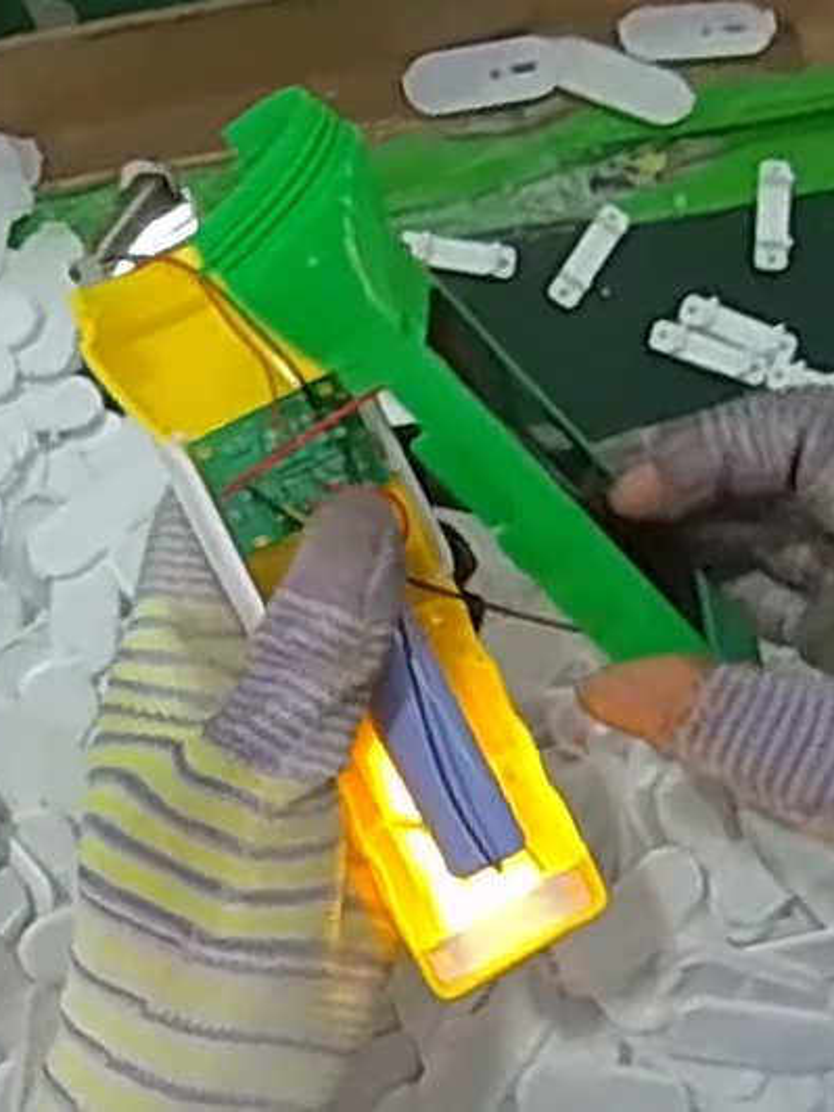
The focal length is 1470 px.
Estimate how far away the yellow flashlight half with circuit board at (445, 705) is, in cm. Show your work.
Endpoints: (128, 192), (531, 957)
True size ≈ 17.3 cm
Size in the image = √((531 − 128)² + (957 − 192)²) = 865 px
Depth = focal length × true size ÷ size in the image = 1470 × 17.3 ÷ 865 = 29.4 cm
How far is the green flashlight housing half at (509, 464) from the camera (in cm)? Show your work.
Endpoints: (225, 128), (645, 654)
True size ≈ 13.0 cm
Size in the image = √((645 − 225)² + (654 − 128)²) = 673 px
Depth = focal length × true size ÷ size in the image = 1470 × 13.0 ÷ 673 = 28.4 cm
